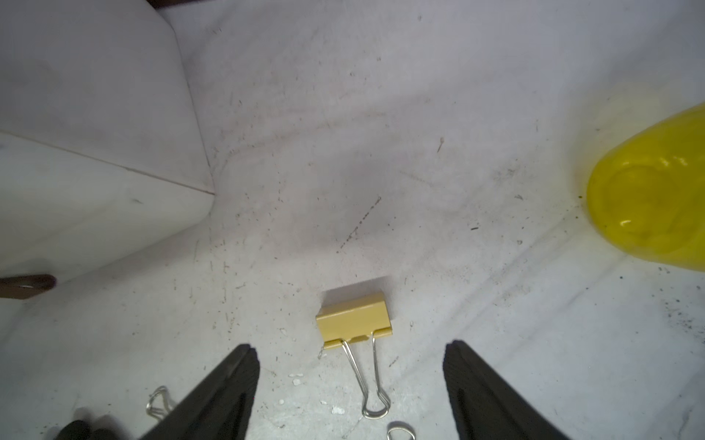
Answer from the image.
### Does the hand's line of travel pass the pale yellow binder clip at x=354, y=318 at a distance of 3 cm or less? Reply YES or NO.
NO

### How far does the TCP still need to travel forward to reach the level of the pale yellow binder clip at x=354, y=318? Give it in cm. Number only.
6.5

